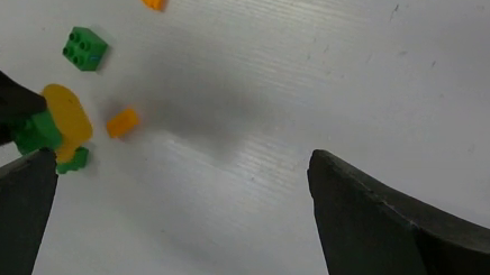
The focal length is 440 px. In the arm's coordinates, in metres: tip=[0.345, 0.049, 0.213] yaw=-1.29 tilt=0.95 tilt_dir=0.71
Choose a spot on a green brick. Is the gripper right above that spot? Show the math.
Green brick: at (84, 49)
Spot straight below the gripper: (331, 119)
Error right in the image ~ -0.222 m
Error up in the image ~ 0.058 m
Image right, in the arm's axes = (cos(yaw), sin(yaw)) = (cos(-1.29), sin(-1.29)) = (0.277, -0.961)
Image up, in the arm's axes = (-sin(yaw), cos(yaw)) = (0.961, 0.277)
Move = error right * image right + error up * image up = -0.222 * (0.277, -0.961) + 0.058 * (0.961, 0.277) = (-0.006, 0.229) m
Target = tip + move = (0.345, 0.049) + (-0.006, 0.229) = (0.339, 0.278) m
Distance to move = sqrt((-0.006)**2 + 0.229**2) = 0.229 m
Lined up (within 0.02 m)? 0.229 >= 0.02, so no
